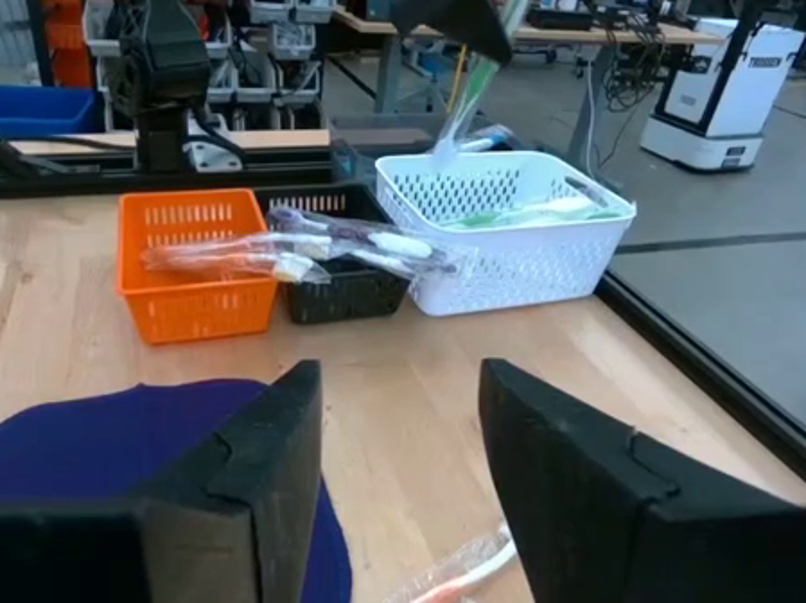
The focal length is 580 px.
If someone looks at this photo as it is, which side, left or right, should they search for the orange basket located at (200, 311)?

Left

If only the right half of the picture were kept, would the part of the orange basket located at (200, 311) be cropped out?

Yes

